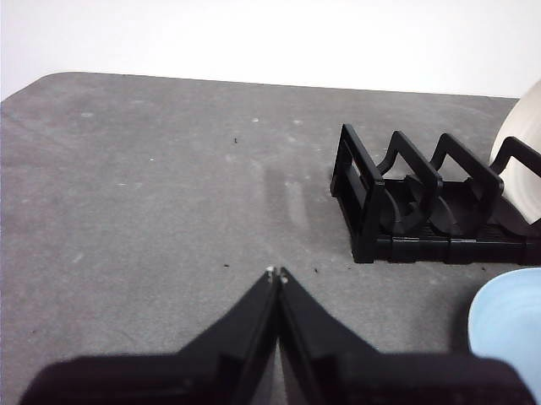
d(the spot at 6,148, the spot at 439,238) (centimeters): 47.7
range to the blue plate at 507,325 (centimeters): 27.7
point-to-point distance the spot at 46,160–the blue plate at 507,325 (centimeters): 46.9
the spot at 322,264 camera range (centimeters): 32.3
excess range of the spot at 476,67 relative to the spot at 46,160 (centimeters): 34.8
the spot at 439,238 depth value (centimeters): 33.4
